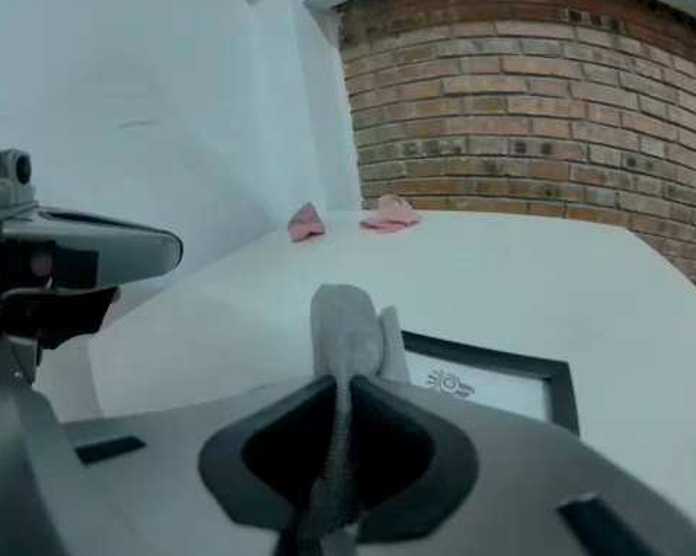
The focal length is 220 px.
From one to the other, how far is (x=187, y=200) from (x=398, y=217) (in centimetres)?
44.3

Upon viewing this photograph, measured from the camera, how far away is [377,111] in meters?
0.58

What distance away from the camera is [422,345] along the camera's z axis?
0.478 ft

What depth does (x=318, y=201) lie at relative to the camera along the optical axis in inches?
23.85

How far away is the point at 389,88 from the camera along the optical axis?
52.5 cm

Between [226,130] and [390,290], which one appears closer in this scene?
[390,290]

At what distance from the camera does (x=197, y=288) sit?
293 millimetres

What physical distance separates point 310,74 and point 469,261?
619 millimetres

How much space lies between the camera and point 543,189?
476 mm

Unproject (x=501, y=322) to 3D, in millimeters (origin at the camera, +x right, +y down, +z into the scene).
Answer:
(127, 38, 160)

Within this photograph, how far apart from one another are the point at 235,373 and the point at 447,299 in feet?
0.64

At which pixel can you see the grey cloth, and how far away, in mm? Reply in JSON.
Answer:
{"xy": [344, 334], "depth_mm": 119}

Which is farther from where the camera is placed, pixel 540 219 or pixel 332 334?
pixel 540 219

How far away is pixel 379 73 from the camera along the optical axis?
0.51 m

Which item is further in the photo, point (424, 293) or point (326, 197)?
point (326, 197)

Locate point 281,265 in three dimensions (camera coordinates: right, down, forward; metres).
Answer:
(-0.100, -0.018, 0.323)

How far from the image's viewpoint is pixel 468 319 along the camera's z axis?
171 mm

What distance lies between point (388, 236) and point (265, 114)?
52.2 cm
